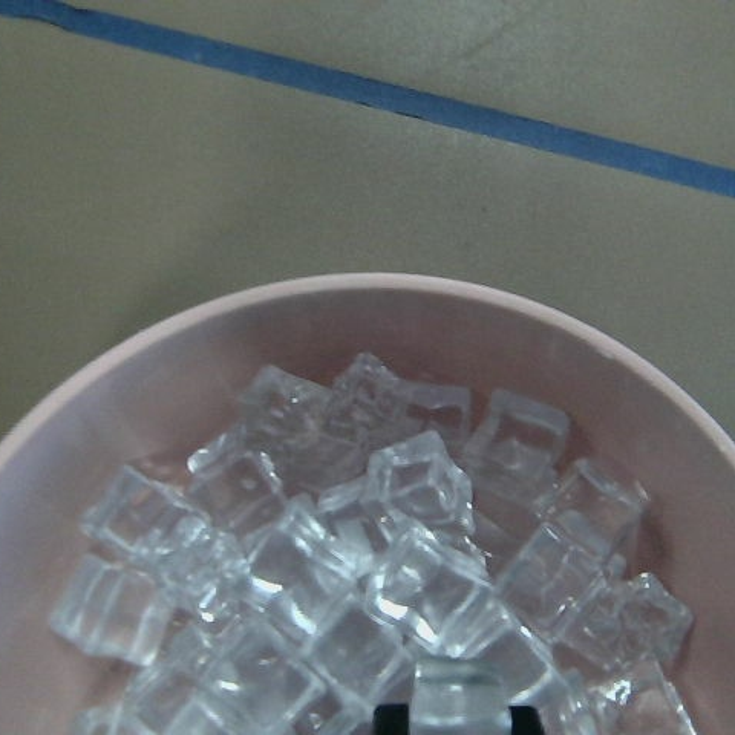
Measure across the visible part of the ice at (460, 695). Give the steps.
Real span ≈ 1.9 cm
Opposite edges: (412, 695), (506, 695)
Apparent span = 506 − 412 = 94 px
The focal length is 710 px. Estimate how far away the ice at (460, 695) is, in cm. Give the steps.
Distance from the camera = focal length × real span / apparent span = 710 × 1.9 / 94 = 14.4 cm
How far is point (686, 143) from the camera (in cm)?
26.1
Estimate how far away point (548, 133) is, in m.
0.258
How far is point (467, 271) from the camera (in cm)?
25.3
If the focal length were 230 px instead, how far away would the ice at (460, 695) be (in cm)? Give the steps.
Distance from the camera = focal length × real span / apparent span = 230 × 1.9 / 94 = 4.6 cm
